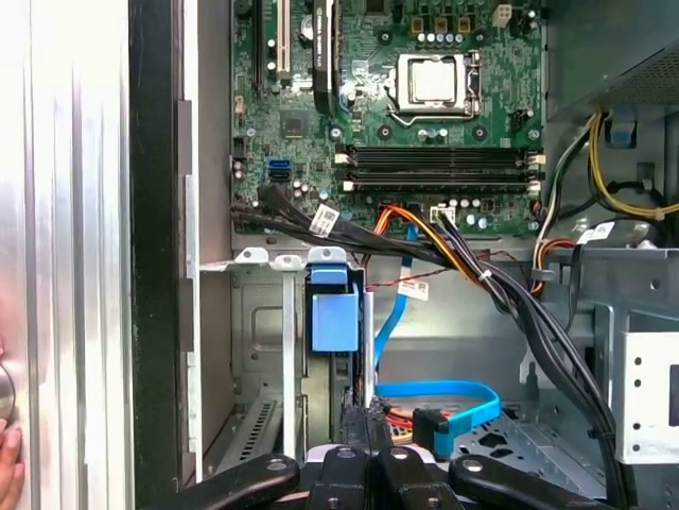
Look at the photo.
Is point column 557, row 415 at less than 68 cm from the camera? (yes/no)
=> Yes
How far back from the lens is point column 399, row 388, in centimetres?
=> 25.0
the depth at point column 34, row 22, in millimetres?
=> 344
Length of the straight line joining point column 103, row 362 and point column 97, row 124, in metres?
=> 0.199
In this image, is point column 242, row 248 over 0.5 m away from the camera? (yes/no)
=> No
